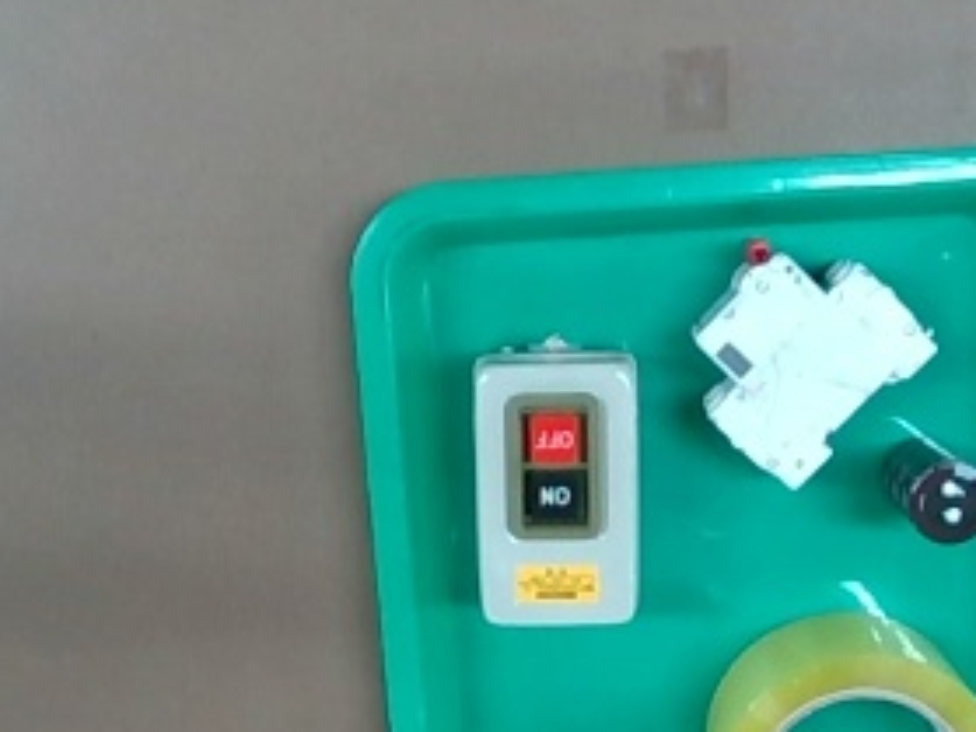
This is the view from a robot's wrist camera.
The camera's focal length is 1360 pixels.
Is it false that the switch box at x=554, y=408 is bigger than the green tray at x=610, y=260 in real life? Answer: yes
Which would you need a bigger bag to carry, the green tray at x=610, y=260 or the switch box at x=554, y=408? Answer: the green tray
